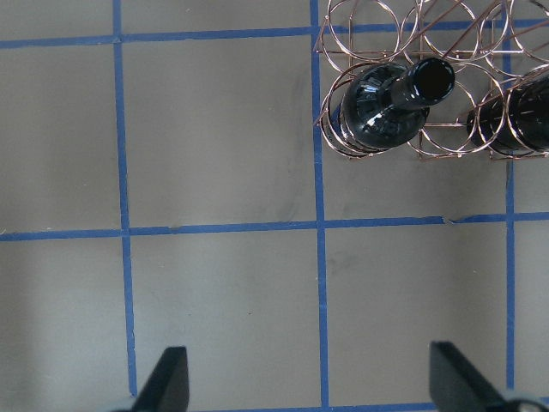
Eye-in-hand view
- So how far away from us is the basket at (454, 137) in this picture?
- The basket at (454, 137) sits about 49.0 cm away.
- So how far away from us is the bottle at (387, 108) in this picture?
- The bottle at (387, 108) sits about 30.3 cm away.
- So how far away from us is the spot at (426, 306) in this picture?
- The spot at (426, 306) sits about 50.1 cm away.
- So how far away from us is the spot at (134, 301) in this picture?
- The spot at (134, 301) sits about 50.1 cm away.
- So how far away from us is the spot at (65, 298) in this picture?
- The spot at (65, 298) sits about 50.0 cm away.
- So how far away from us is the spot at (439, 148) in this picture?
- The spot at (439, 148) sits about 45.3 cm away.
